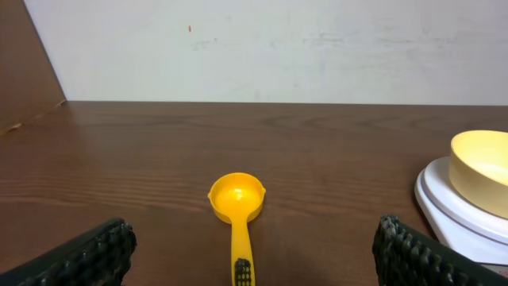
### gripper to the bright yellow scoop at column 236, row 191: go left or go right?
Left

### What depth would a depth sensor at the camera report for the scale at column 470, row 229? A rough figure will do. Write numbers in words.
Two hundred sixty millimetres

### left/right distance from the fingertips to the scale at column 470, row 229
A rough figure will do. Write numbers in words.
Two hundred nineteen millimetres right

